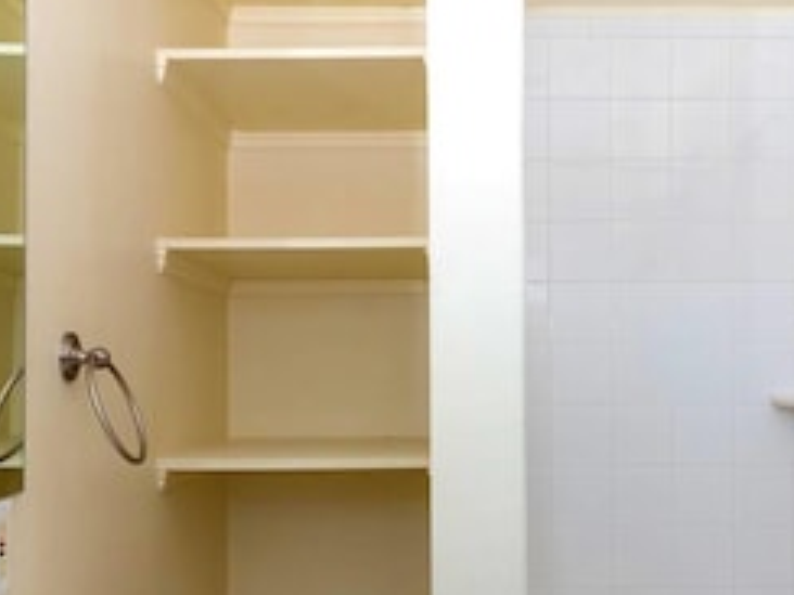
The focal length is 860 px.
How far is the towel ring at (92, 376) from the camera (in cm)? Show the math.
Edge pixels: (62, 334), (149, 455)
Real size ≈ 23.6 cm
Size in the image = √((149 - 62)² + (455 - 334)²) = 149 px
Distance = focal length · real size / size in the image = 860 · 23.6 / 149 = 136.2 cm
